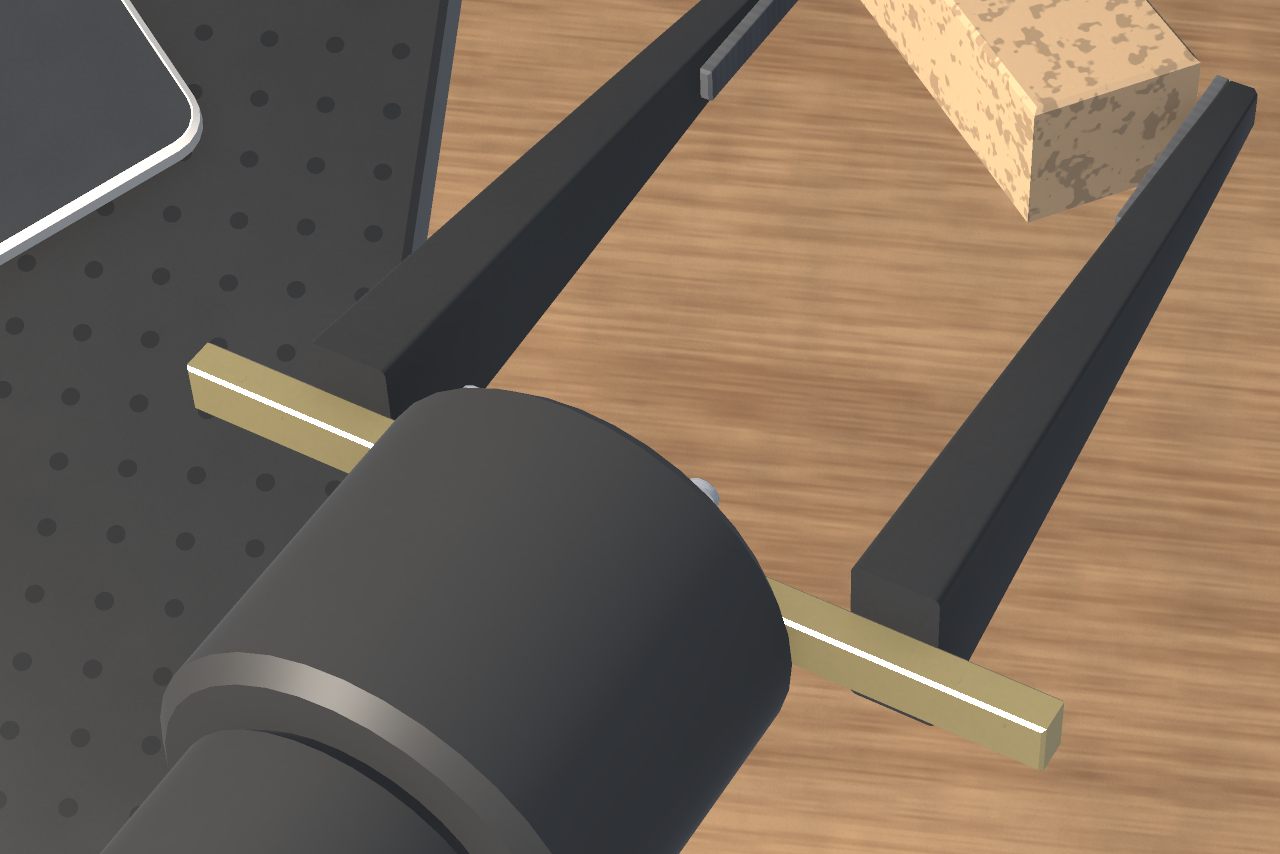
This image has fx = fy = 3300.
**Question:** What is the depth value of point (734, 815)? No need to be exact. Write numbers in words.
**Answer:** one hundred seventy-two centimetres

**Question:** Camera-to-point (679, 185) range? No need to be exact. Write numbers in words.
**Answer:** one hundred eighty-four centimetres

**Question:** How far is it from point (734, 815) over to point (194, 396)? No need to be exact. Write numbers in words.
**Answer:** one hundred twenty-eight centimetres

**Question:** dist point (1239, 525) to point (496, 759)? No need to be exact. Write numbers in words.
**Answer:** one hundred forty-three centimetres

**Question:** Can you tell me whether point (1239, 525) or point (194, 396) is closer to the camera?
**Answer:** point (194, 396)

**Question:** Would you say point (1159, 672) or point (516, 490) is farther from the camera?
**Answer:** point (1159, 672)

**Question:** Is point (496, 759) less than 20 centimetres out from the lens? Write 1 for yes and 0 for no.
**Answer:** 0

